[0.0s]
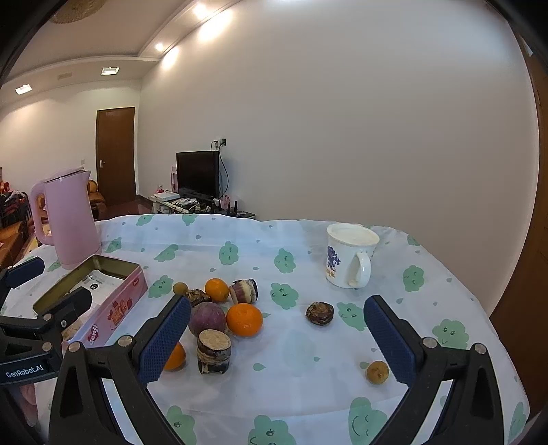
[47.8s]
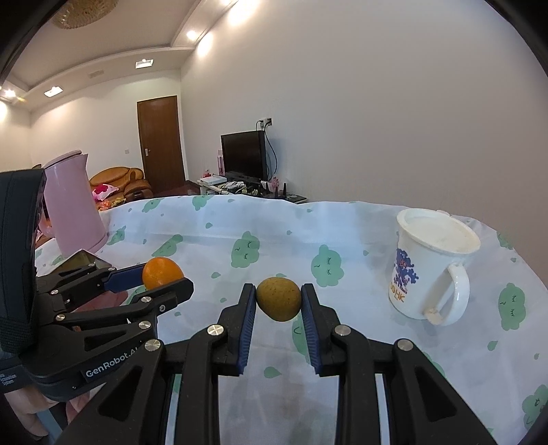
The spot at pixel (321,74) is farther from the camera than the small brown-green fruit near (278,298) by 97 cm.
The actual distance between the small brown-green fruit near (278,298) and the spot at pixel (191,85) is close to 400 cm.
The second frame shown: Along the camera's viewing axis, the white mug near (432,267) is 15 cm out.
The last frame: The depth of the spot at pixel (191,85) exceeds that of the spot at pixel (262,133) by 115 cm.
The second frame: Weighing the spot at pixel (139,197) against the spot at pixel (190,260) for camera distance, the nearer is the spot at pixel (190,260).
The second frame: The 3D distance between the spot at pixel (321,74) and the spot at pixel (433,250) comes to 145 cm.
